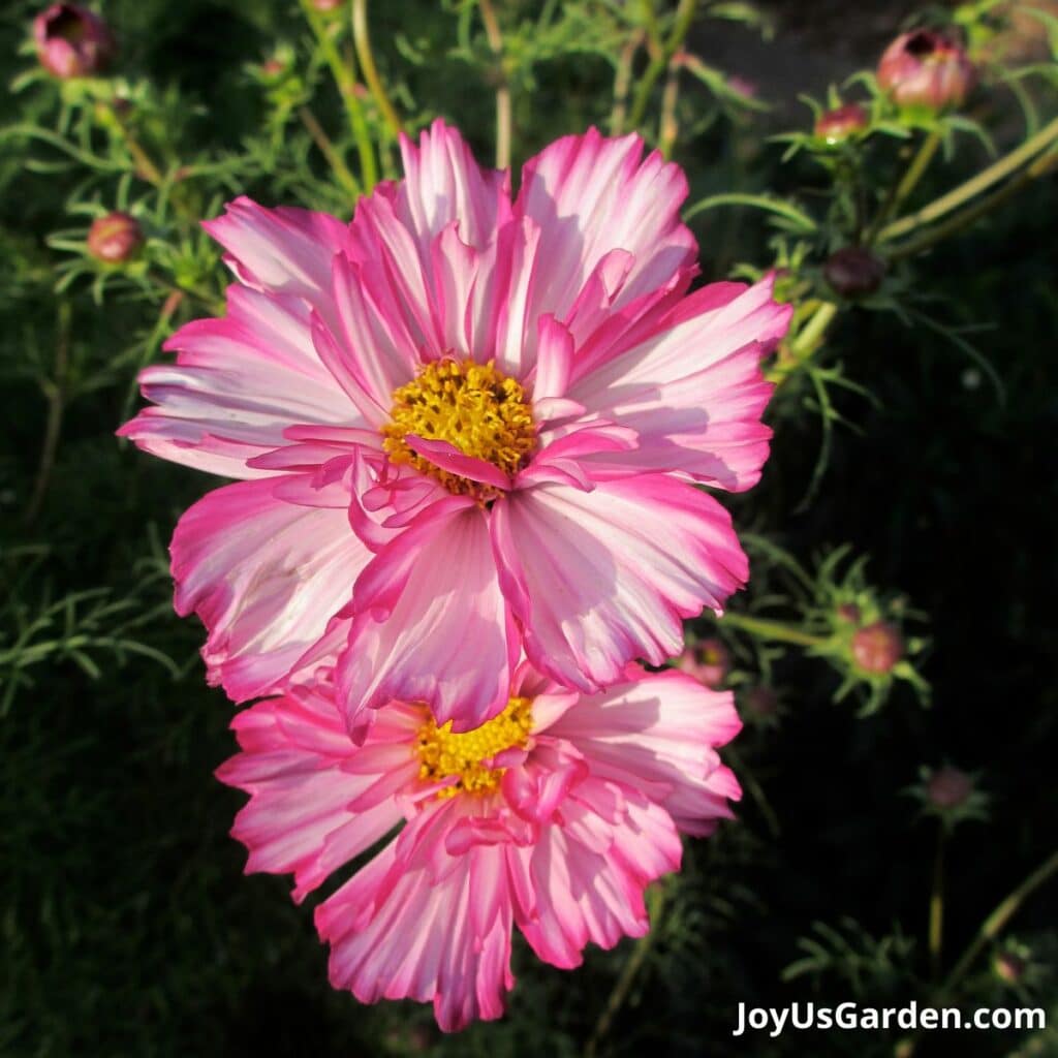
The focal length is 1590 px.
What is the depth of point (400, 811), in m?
0.207
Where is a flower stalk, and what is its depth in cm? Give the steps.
Pixel: (773, 629)
Edge pixels: (721, 618), (825, 643)
Size in the image = sqrt((825 - 721)^2 + (643 - 618)^2) = 107 px
Real size: about 1.6 cm
Distance = focal length * real size / size in the image = 1590 * 1.6 / 107 = 23.8 cm
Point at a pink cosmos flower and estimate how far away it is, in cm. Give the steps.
Pixel: (464, 434)
Edge pixels: (178, 582), (765, 280)
Size in the image = sqrt((765 - 178)^2 + (582 - 280)^2) = 660 px
Real size: about 7.7 cm
Distance = focal length * real size / size in the image = 1590 * 7.7 / 660 = 18.6 cm
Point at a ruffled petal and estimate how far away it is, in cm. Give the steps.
Pixel: (613, 572)
Edge pixels: (507, 596), (738, 542)
Size in the image = sqrt((738 - 507)^2 + (596 - 542)^2) = 237 px
Real size: about 2.6 cm
Distance = focal length * real size / size in the image = 1590 * 2.6 / 237 = 17.4 cm
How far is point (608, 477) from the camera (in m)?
0.179
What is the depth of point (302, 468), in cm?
17.8
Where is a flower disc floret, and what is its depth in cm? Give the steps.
Pixel: (461, 419)
Edge pixels: (391, 413), (533, 425)
Size in the image = sqrt((533 - 391)^2 + (425 - 413)^2) = 143 px
Real size: about 1.8 cm
Distance = focal length * real size / size in the image = 1590 * 1.8 / 143 = 20.0 cm
